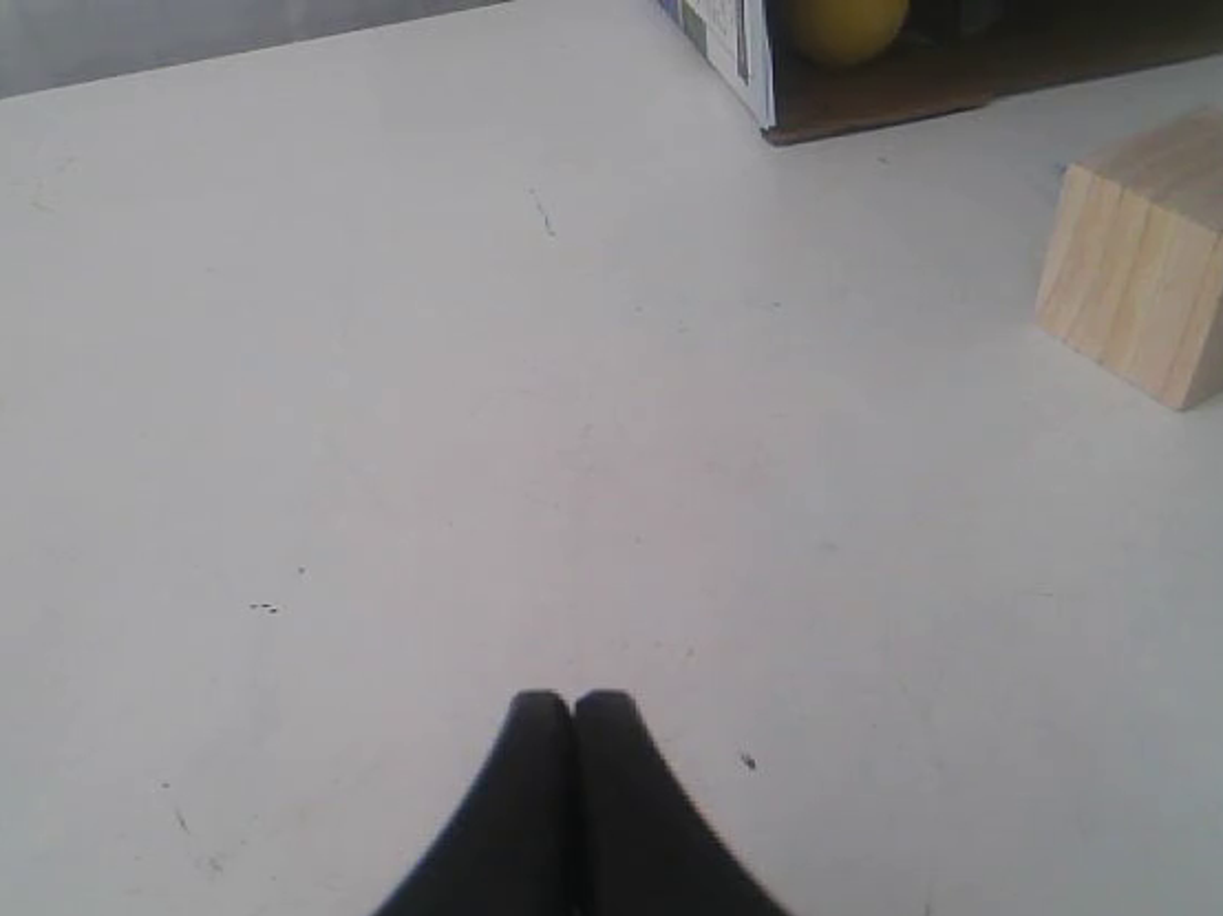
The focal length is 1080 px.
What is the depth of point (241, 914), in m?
0.265
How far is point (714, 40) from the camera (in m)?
0.603
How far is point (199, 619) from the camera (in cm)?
34.8
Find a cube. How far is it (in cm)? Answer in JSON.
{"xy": [1160, 252], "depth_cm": 36.5}
